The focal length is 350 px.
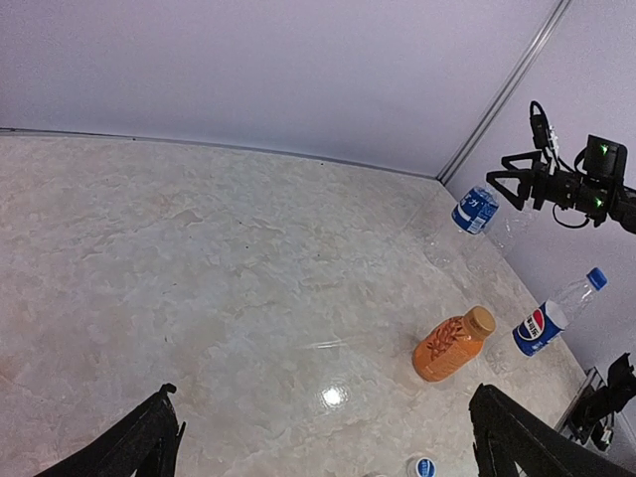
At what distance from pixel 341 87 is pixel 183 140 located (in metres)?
0.334

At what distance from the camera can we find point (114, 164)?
0.463 metres

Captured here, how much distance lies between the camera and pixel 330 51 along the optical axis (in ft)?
1.974

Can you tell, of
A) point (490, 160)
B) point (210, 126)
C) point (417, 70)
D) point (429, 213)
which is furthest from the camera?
point (490, 160)

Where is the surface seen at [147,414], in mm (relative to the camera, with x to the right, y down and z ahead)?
(-46, 47, 78)

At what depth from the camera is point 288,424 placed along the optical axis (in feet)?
1.041

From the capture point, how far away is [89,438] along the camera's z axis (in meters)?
0.220

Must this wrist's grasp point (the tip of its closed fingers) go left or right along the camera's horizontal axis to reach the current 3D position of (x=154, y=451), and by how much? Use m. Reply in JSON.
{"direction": "left", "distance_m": 0.048}

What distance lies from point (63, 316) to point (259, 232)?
295 mm

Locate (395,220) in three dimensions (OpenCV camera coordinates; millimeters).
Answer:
(156, -39, 709)

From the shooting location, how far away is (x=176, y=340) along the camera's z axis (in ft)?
1.083

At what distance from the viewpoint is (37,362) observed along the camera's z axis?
237 millimetres

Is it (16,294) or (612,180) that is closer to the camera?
(16,294)

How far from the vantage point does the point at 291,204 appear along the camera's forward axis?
0.590m

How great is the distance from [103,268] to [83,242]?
0.154 feet

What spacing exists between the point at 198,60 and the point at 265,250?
1.119 ft

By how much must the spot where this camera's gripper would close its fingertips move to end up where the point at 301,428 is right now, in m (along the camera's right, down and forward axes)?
(-0.019, 0.141, 0.226)

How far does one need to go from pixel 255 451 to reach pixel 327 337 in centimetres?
17.3

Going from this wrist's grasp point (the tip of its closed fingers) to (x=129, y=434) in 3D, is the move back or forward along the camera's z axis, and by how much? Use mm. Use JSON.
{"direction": "back", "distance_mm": 26}

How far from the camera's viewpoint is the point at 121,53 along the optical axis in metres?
0.438

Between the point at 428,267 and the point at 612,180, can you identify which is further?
the point at 428,267

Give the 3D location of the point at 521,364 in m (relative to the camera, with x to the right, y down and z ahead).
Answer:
(0.377, 0.233, 0.553)

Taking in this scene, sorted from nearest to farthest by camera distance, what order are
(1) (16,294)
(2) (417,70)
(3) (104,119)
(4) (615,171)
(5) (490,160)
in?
(1) (16,294) < (4) (615,171) < (3) (104,119) < (2) (417,70) < (5) (490,160)

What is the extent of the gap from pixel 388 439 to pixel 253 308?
0.719 feet

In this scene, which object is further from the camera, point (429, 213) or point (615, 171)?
point (429, 213)

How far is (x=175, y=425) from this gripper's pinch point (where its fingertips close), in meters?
0.048

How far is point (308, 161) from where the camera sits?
0.724 metres
